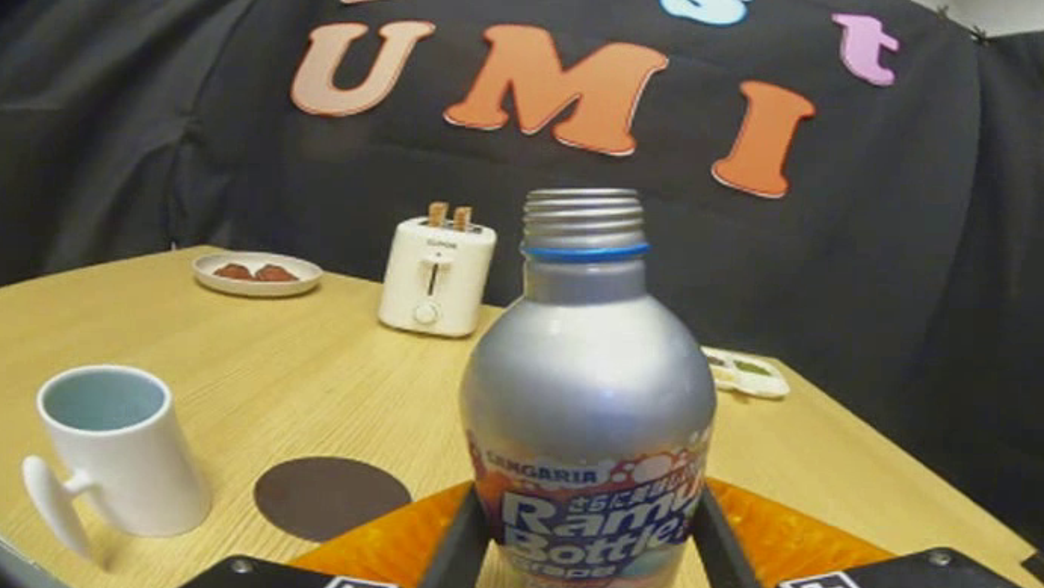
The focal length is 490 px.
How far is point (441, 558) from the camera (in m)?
0.097
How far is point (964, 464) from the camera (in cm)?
68.9
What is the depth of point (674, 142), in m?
0.849
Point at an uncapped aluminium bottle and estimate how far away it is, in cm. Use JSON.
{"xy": [586, 417], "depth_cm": 10.2}
